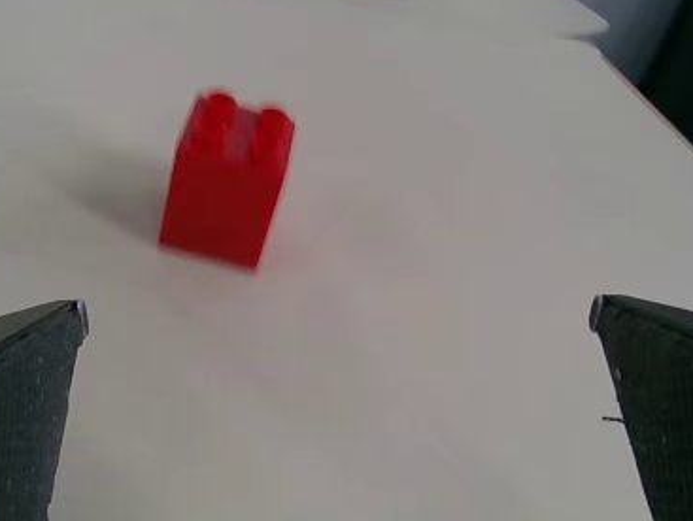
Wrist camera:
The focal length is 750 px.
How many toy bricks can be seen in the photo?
Just one

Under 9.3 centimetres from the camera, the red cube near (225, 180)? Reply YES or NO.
NO

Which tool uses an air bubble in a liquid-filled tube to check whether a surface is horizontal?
A spirit level

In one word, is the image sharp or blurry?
Blurry

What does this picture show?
A red toy building brick with round studs on top sits on a pale surface, with dark gripper fingers at the left and right edges.

